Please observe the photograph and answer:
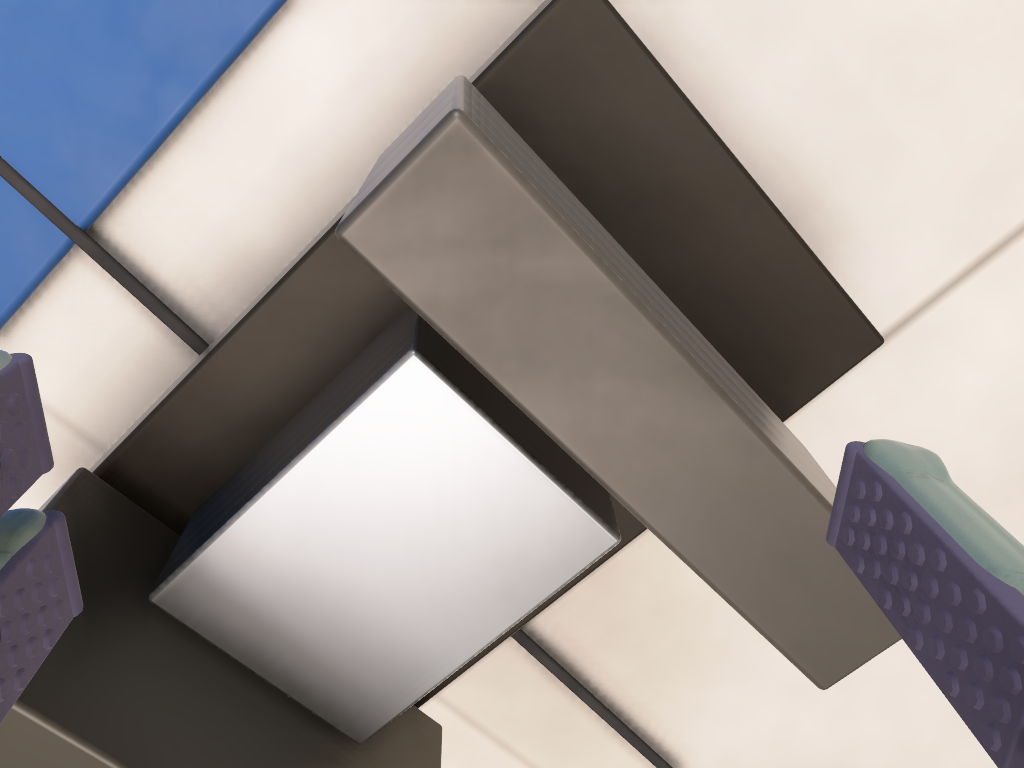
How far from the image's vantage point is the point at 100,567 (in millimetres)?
257

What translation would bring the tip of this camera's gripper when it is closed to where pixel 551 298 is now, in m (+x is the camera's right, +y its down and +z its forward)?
(0.016, -0.034, 0.040)

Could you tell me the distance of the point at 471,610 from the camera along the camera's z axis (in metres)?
0.27

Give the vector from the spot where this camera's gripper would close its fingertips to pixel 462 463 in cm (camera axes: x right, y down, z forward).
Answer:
(-0.6, 0.7, 11.4)

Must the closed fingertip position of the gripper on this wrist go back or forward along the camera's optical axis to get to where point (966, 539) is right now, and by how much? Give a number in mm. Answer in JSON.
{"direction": "back", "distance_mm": 26}

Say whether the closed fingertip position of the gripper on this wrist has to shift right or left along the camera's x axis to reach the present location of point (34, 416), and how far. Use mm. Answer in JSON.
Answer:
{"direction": "left", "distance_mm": 59}

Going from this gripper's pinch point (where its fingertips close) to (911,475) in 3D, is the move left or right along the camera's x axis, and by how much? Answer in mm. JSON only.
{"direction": "right", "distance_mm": 65}

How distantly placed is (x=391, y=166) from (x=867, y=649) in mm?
166

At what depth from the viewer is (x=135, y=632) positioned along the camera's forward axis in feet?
0.82

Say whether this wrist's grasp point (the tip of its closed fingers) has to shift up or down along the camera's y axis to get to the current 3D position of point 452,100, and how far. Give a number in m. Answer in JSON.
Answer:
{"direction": "up", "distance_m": 0.075}

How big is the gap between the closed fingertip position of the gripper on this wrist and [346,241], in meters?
0.06

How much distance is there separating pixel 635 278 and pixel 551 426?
0.05 metres

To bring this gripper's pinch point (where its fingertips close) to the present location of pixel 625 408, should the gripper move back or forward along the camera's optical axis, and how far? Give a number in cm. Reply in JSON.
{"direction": "forward", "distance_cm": 5.1}

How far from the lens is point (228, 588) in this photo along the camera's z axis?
259 mm

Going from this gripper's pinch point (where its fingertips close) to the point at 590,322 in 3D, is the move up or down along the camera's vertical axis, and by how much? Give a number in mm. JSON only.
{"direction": "up", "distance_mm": 29}

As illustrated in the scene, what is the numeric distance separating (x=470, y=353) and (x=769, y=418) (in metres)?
0.11

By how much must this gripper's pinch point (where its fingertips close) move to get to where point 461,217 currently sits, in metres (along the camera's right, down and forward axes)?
(-0.002, -0.049, 0.032)

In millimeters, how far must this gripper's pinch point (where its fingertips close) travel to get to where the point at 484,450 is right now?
112

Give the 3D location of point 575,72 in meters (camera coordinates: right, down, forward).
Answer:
(0.019, -0.093, 0.250)

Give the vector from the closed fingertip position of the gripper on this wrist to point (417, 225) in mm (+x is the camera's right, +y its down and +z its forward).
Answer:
(-10, -47, 32)
